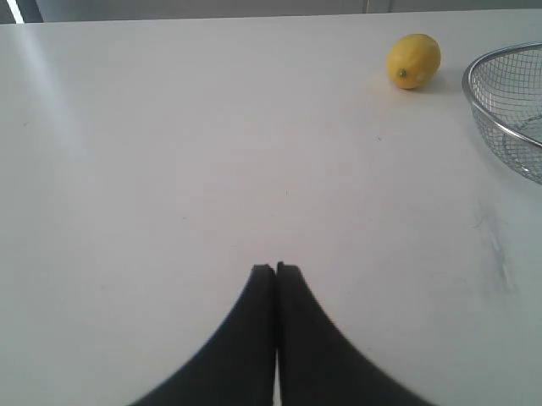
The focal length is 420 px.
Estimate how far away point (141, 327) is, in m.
0.26
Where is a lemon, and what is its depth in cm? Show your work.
Position in the image: (414, 62)
Opposite edges: (413, 34), (413, 89)
Span in pixels = 89 - 34 = 55 px
Physical span ≈ 6.0 cm
Distance = focal length * physical span / span in pixels = 420 * 6.0 / 55 = 45.8 cm
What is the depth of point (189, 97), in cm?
48.5
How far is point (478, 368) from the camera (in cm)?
23.6
